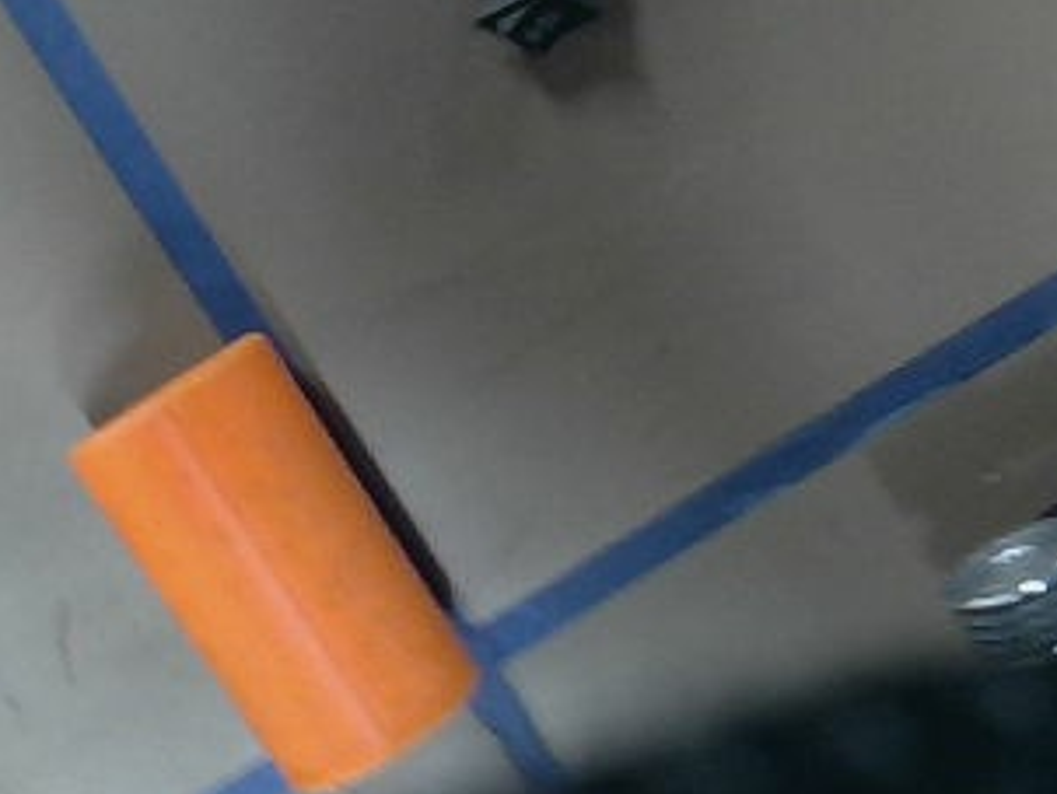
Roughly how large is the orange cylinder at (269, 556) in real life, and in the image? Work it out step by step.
Actual span ≈ 8.4 cm
Endpoints: (162, 391), (399, 755)
Span in the image = sqrt((399 - 162)^2 + (755 - 391)^2) = 434 px
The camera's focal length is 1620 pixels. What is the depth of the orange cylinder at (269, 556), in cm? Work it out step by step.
Depth = focal length * actual span / span in the image = 1620 * 8.4 / 434 = 31.4 cm
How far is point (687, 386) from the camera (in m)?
0.342
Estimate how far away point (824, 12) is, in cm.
32.4
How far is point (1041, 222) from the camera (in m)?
0.336
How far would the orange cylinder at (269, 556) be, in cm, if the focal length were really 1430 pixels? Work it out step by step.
Depth = focal length * actual span / span in the image = 1430 * 8.4 / 434 = 27.7 cm
